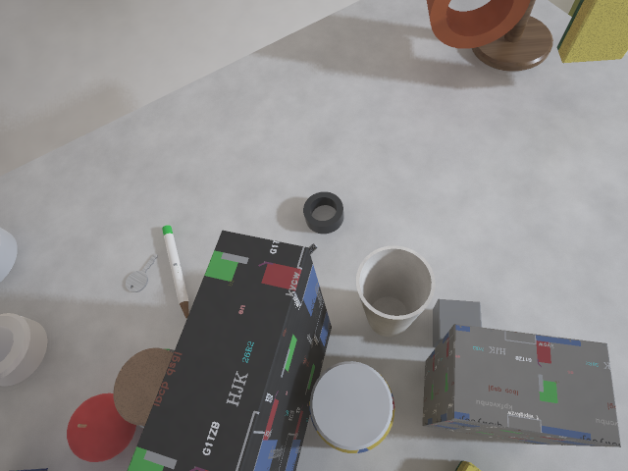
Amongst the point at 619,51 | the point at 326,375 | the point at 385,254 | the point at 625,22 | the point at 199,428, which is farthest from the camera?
the point at 619,51

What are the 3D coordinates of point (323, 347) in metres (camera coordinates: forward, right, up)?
(0.414, 0.009, -0.112)

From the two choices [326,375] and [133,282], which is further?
[133,282]

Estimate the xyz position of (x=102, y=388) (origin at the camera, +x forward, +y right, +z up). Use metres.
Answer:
(0.447, -0.227, -0.164)

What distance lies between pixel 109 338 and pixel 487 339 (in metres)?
0.400

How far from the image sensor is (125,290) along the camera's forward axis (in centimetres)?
49.4

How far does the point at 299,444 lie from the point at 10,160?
1802mm

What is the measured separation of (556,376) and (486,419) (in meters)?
0.054

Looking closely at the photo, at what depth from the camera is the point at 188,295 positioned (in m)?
0.482

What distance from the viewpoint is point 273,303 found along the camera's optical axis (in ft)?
0.809

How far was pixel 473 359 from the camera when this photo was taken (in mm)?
273

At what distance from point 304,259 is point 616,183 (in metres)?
0.432

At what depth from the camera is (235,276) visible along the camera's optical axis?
257 mm

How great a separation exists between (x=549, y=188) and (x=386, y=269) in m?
0.247

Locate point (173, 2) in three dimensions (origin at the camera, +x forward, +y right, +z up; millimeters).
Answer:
(1977, -669, 1108)

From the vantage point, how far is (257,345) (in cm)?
23.7

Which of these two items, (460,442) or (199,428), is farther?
(460,442)

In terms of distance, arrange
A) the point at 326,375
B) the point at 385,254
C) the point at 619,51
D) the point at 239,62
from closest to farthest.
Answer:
1. the point at 326,375
2. the point at 385,254
3. the point at 619,51
4. the point at 239,62

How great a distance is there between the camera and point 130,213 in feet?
1.778

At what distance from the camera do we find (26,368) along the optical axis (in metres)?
0.448

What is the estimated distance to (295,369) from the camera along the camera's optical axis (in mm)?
297

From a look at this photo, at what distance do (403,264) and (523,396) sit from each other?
150mm
